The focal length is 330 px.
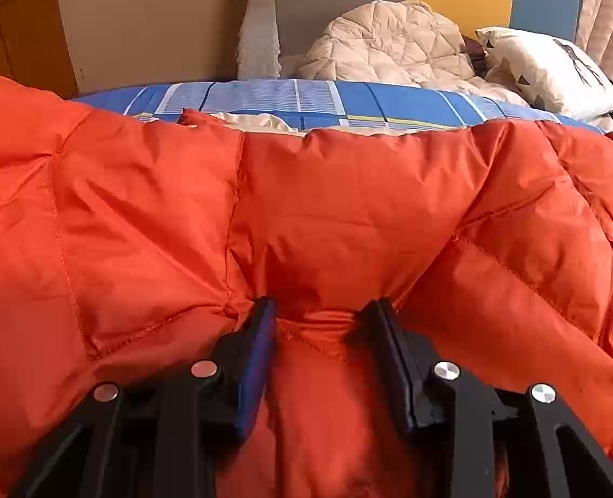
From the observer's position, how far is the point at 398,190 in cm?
10.9

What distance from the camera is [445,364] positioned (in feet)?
0.25

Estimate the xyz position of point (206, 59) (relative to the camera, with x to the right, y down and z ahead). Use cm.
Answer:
(-40.7, -74.1, 111.9)

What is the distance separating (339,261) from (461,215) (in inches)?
1.87

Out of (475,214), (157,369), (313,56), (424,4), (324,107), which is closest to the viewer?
(157,369)

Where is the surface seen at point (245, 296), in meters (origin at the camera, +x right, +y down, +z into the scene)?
(-0.021, 0.016, 0.112)

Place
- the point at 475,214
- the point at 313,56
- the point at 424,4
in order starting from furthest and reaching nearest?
the point at 424,4, the point at 313,56, the point at 475,214

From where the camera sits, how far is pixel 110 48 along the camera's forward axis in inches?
39.94

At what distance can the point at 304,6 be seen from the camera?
0.70 m

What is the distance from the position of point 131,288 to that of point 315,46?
0.65m

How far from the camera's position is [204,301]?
103 mm

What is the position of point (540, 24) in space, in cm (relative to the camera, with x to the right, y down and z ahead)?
(79.6, -75.2, 71.9)

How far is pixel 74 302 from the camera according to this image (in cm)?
9.0

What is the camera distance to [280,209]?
111 millimetres

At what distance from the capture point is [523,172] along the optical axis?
10.7cm

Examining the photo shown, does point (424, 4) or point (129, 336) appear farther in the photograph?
point (424, 4)

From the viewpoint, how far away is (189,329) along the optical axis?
0.10 m

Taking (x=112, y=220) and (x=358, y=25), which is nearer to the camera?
(x=112, y=220)

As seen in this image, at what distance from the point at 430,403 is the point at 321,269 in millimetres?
56

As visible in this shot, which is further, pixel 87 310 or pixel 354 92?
pixel 354 92

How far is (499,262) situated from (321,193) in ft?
0.22

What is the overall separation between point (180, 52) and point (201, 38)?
0.11 m

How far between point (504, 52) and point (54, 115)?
2.823ft
